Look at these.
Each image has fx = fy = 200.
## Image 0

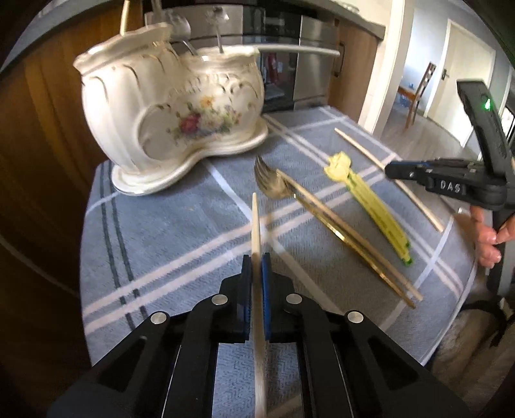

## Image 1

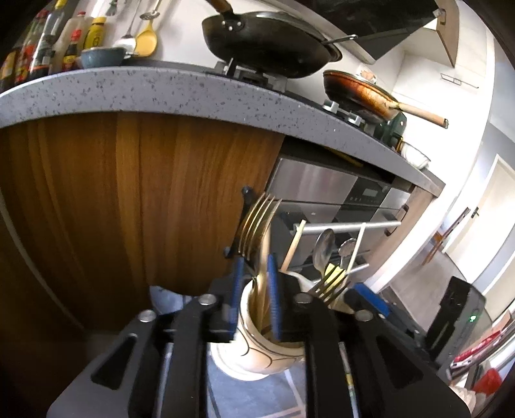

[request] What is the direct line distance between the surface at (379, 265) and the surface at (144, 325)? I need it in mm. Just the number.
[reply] 1290
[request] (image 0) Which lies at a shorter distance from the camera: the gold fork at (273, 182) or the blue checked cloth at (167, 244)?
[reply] blue checked cloth
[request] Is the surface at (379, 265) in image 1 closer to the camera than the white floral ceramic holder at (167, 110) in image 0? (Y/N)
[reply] N
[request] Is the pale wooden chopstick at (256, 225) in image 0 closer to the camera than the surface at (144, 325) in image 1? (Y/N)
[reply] N
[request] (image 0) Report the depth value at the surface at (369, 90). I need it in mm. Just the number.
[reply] 777
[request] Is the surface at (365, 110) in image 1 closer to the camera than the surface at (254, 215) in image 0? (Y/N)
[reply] N
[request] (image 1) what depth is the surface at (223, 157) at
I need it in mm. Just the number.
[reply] 243
